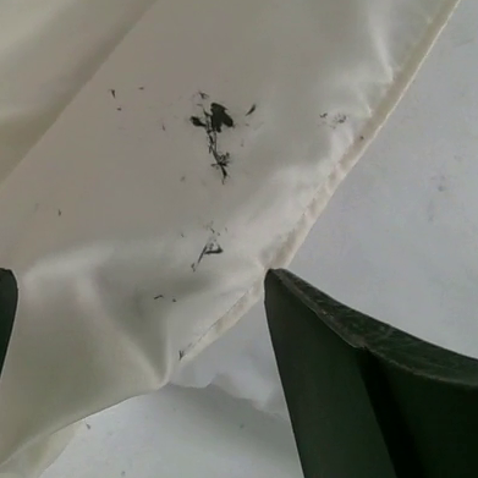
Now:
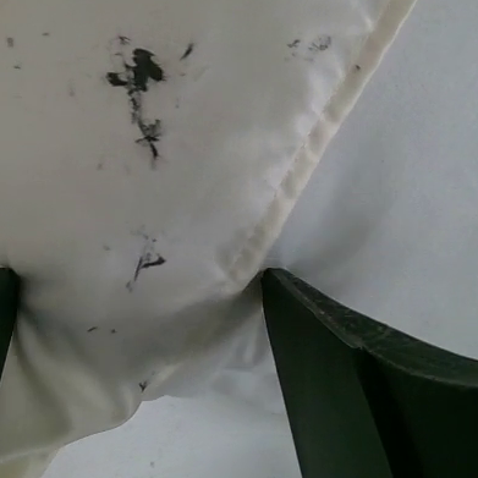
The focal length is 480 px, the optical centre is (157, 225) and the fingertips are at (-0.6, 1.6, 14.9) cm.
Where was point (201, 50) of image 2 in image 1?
[260, 110]
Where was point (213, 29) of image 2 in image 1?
[269, 97]
